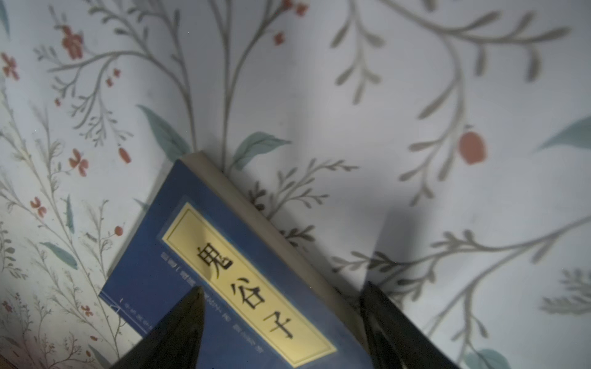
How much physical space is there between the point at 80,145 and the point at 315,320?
150mm

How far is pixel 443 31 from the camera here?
62mm

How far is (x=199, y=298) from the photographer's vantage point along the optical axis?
0.295 feet

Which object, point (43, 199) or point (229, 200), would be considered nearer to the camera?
point (229, 200)

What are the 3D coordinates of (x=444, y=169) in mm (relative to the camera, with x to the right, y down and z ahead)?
(56, -4, 73)

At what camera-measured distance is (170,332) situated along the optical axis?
0.225ft

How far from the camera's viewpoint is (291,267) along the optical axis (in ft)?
0.283

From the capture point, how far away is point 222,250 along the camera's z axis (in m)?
0.091

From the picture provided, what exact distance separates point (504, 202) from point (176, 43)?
0.442 feet

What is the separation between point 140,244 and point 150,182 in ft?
0.097

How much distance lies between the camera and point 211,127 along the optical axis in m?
0.091

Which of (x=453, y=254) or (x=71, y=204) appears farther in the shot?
(x=71, y=204)

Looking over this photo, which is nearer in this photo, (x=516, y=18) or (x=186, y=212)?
(x=516, y=18)

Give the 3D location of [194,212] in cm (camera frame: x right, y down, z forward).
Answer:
(-3.9, 1.2, 8.8)

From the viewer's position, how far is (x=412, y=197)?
0.079 m

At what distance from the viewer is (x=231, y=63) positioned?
8.1 cm

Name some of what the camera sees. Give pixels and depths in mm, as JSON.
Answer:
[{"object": "blue book", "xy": [154, 281], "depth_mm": 110}]

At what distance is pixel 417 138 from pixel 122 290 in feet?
0.547
